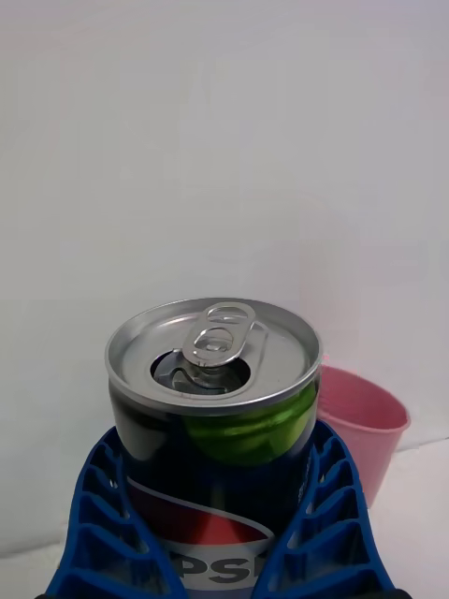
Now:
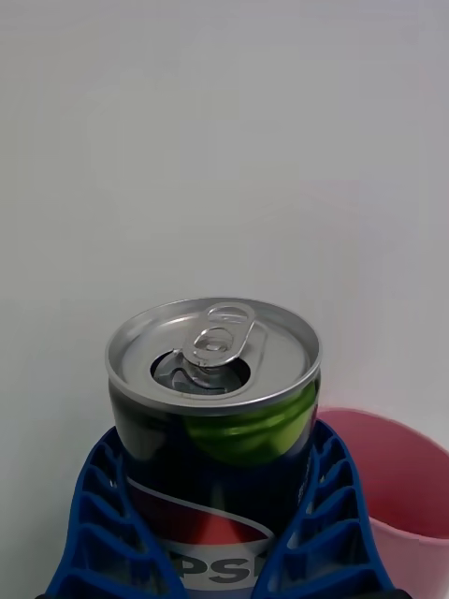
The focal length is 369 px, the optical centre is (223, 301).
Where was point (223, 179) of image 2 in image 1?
[242, 187]
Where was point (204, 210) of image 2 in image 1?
[229, 205]
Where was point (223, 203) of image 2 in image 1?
[241, 202]
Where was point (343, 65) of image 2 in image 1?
[325, 120]
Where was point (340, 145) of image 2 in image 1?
[323, 170]
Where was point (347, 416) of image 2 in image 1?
[328, 370]
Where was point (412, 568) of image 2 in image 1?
[352, 449]
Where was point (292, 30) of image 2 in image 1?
[290, 100]
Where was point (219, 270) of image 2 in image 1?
[236, 244]
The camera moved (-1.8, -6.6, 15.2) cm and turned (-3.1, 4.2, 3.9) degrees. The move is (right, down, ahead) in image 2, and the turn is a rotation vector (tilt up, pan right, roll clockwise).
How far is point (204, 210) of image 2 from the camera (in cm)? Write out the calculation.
In image 1: (229, 205)
Lens distortion: small
Corrected for the turn = (229, 205) rotated by (3.1, -4.2, -3.9) degrees = (194, 184)
Disparity in y = 184 - 210 = -26 px
Pixels from centre = 184 - 301 = -117 px
Depth = (focal length * move down - pixels from centre * move ahead) / disparity = (369 * (-6.6) - (-117) * 15.2) / (-26) = (-2435.4 - (-1778.4)) / (-26) = -657 / (-26) = 25.3 cm
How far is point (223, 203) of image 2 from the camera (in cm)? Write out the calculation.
In image 1: (241, 202)
Lens distortion: small
Corrected for the turn = (241, 202) rotated by (3.1, -4.2, -3.9) degrees = (206, 180)
Disparity in y = 180 - 203 = -23 px
Pixels from centre = 180 - 301 = -121 px
Depth = (focal length * move down - pixels from centre * move ahead) / disparity = (369 * (-6.6) - (-121) * 15.2) / (-23) = (-2435.4 - (-1839.2)) / (-23) = -596.2 / (-23) = 25.9 cm
